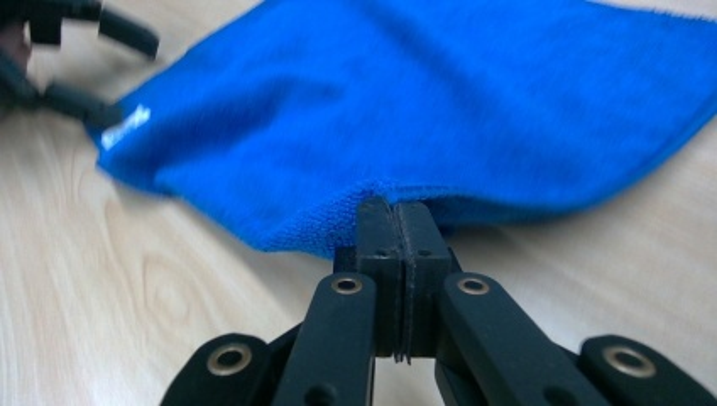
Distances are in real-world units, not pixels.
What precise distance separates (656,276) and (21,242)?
1.012ft

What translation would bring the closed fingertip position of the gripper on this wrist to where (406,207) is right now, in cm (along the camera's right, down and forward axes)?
(0.5, -0.5, -1.0)

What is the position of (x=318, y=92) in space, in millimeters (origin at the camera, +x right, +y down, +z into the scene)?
(-23, -65, 217)

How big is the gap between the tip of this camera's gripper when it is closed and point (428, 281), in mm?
38

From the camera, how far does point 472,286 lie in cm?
7.2

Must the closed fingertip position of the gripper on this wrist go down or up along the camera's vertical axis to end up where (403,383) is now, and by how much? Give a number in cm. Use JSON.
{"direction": "down", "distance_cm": 5.6}

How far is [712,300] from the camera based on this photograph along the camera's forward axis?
0.400ft

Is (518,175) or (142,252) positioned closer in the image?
(518,175)

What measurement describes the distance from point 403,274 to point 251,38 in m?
0.258

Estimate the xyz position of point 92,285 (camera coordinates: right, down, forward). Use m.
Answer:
(-0.131, 0.041, 0.180)

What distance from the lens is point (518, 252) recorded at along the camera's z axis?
145 mm

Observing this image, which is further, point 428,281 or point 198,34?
point 198,34

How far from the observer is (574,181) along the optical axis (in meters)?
0.155

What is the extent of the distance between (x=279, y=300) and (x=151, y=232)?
0.088 m

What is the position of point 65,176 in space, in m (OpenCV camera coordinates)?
(-0.188, -0.017, 0.235)

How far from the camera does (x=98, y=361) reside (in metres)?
0.156

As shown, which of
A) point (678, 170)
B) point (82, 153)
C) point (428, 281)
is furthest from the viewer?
point (82, 153)

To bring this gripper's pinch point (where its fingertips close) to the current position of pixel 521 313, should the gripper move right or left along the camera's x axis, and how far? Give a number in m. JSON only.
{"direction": "right", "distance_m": 0.019}

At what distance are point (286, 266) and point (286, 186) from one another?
4.1 cm

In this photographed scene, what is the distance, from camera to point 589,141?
164 mm

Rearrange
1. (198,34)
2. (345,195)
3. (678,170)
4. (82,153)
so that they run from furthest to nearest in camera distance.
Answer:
(198,34)
(82,153)
(678,170)
(345,195)

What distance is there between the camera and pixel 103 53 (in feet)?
1.065

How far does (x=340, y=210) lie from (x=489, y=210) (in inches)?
2.35

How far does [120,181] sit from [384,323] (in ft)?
0.650

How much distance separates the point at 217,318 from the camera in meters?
0.156

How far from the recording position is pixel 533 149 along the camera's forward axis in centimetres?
16.5

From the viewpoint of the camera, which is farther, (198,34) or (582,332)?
(198,34)
